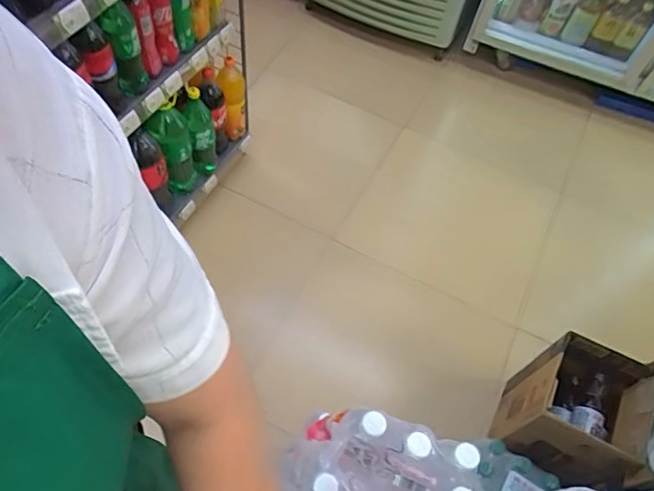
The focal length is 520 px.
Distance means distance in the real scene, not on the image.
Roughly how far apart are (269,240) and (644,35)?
160.2 centimetres

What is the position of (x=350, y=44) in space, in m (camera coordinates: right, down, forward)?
(0.097, -0.879, 2.335)

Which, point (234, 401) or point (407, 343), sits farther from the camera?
point (407, 343)

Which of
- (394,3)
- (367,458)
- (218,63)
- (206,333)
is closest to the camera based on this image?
(206,333)

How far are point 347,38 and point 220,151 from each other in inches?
38.54

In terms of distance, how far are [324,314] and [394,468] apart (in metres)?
1.213

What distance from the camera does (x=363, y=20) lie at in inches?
95.36

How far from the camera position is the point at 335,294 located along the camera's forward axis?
6.015ft

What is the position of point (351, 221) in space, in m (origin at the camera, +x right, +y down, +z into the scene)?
(0.078, -0.078, 1.747)

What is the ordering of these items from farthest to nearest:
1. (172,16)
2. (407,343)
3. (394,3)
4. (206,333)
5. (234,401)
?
(394,3) → (407,343) → (172,16) → (234,401) → (206,333)

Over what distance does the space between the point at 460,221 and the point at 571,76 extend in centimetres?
95.5

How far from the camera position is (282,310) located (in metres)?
1.922

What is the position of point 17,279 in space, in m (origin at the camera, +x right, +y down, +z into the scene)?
(-0.102, 0.011, 0.163)

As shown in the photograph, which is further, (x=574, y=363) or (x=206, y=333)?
(x=574, y=363)

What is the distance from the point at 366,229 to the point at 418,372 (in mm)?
508

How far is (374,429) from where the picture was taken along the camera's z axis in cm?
66.5

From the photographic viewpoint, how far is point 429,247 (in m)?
1.671

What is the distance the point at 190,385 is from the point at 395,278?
1.447 meters

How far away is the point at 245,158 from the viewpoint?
1.900 m

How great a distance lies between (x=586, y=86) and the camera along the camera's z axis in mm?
2194

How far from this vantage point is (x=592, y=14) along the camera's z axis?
2.092 meters

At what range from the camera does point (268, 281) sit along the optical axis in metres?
1.914

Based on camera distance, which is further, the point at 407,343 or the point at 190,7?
the point at 407,343
